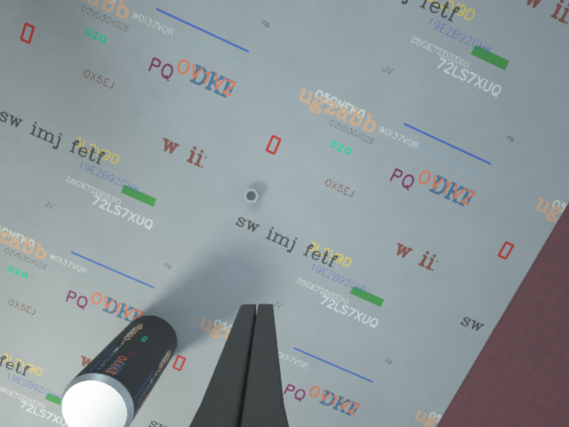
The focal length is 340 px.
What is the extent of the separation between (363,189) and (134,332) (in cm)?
29.7

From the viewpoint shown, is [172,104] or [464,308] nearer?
[172,104]

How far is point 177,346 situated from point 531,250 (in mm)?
434

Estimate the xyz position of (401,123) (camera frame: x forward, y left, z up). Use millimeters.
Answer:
(368, -128, 99)

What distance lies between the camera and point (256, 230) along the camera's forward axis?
39.1cm

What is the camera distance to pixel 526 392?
1314mm

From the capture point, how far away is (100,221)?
1.296ft

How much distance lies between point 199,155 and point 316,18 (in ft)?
0.63

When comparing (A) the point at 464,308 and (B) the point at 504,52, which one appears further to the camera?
(A) the point at 464,308

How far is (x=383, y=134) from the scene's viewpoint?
0.37 m

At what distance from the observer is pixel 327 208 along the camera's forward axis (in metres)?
0.39

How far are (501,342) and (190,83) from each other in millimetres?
1457

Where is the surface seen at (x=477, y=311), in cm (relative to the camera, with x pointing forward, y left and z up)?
(39.8, -22.9, -11.6)

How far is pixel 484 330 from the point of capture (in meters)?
0.40

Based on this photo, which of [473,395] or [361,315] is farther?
[473,395]

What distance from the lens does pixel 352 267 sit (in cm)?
39.5

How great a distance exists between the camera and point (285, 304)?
1.326 feet
